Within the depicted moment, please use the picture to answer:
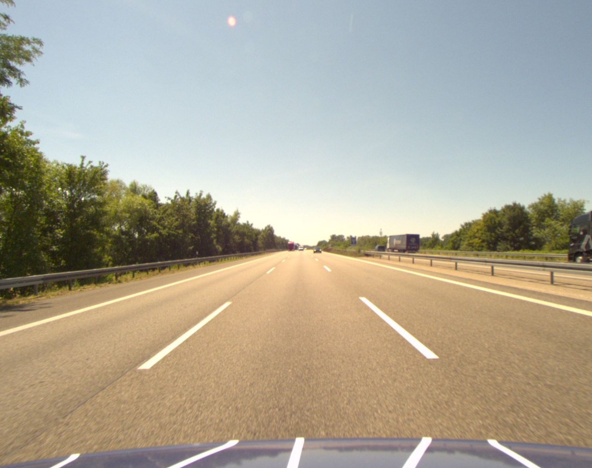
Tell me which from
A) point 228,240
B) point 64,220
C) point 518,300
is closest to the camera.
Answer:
point 518,300

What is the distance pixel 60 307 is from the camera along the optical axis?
11649 mm

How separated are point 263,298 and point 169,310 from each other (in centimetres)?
295

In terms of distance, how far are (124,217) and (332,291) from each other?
27876 millimetres

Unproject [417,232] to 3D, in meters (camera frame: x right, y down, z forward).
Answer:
(22.68, -0.13, 70.01)

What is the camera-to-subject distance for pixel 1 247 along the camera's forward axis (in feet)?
53.2

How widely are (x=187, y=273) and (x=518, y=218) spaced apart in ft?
165

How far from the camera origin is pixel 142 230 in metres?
36.9

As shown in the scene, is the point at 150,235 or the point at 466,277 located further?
the point at 150,235

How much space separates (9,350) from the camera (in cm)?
655

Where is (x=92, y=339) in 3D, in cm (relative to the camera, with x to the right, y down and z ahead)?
(-390, 203, 713)

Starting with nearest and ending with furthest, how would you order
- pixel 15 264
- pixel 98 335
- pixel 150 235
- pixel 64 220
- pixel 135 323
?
1. pixel 98 335
2. pixel 135 323
3. pixel 15 264
4. pixel 64 220
5. pixel 150 235

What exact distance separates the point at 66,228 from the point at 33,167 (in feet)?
14.0

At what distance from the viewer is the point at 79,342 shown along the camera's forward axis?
22.9 feet

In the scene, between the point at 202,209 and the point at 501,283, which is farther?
the point at 202,209

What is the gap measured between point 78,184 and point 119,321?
16923mm

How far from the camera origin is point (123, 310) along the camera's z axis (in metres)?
10.5

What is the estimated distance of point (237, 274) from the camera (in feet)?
74.1

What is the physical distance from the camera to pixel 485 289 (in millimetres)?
12006

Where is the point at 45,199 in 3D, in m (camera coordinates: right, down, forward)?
(-12.80, -1.74, 19.37)

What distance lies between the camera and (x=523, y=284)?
43.6ft

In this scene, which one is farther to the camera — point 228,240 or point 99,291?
point 228,240

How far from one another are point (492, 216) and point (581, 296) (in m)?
54.5
